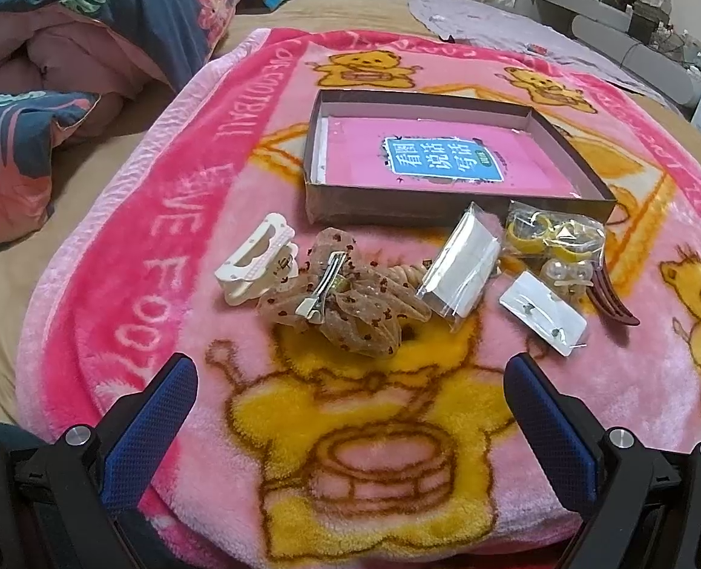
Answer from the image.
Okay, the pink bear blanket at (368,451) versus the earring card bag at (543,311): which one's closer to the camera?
The pink bear blanket.

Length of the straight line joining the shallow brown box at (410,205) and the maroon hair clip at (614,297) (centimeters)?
19.5 centimeters.

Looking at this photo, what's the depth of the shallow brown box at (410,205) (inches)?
11.6 inches.

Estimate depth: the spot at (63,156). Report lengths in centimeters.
41.5 centimeters.

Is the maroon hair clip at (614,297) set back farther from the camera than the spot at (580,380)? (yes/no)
Yes.

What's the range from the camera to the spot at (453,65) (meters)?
0.635 meters.

